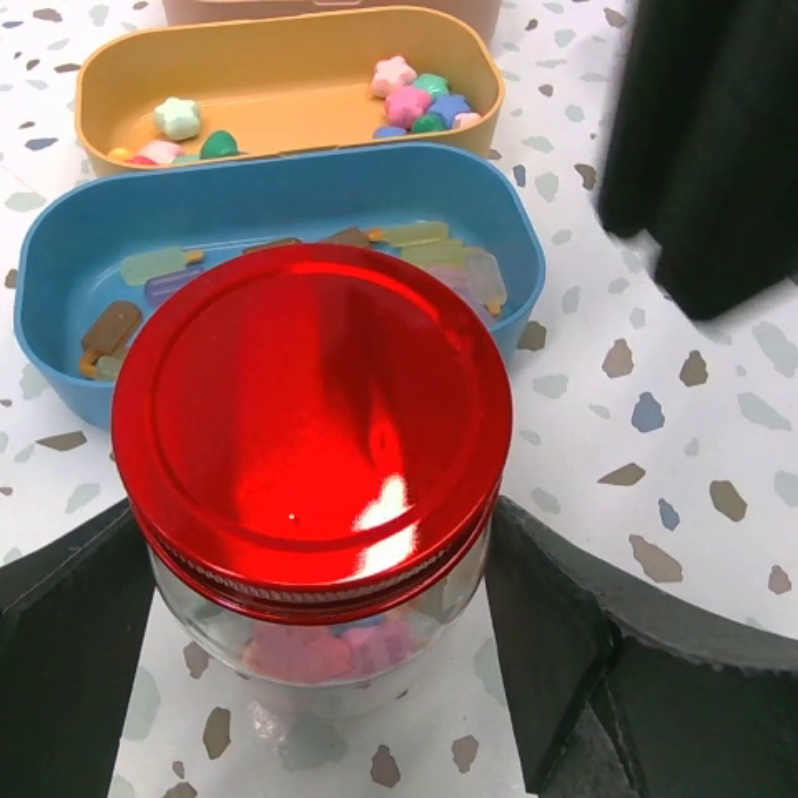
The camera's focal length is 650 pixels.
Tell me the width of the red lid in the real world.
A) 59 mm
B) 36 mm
A
